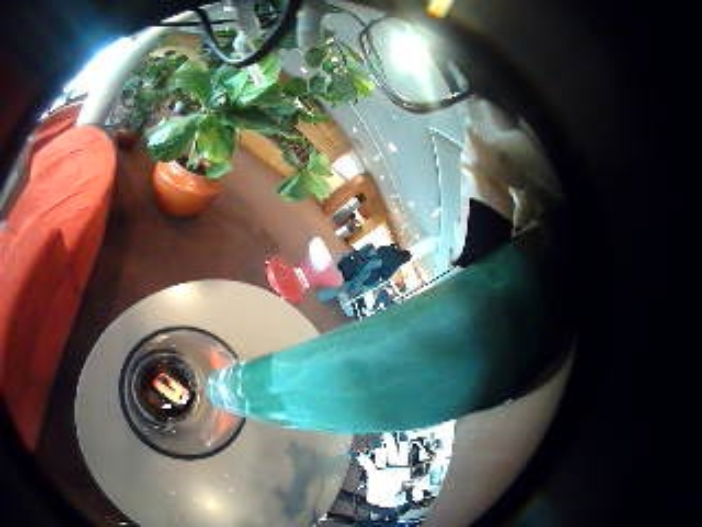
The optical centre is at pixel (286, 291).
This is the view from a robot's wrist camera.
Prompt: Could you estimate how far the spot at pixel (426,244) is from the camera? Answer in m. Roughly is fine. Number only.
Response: 4.0

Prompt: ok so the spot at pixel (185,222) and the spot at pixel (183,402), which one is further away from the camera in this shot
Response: spot at pixel (185,222)

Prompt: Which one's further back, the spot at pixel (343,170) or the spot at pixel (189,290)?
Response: spot at pixel (343,170)

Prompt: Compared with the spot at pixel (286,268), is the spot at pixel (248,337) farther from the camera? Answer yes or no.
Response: No

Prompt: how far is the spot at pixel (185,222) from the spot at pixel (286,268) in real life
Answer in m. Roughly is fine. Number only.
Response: 1.1

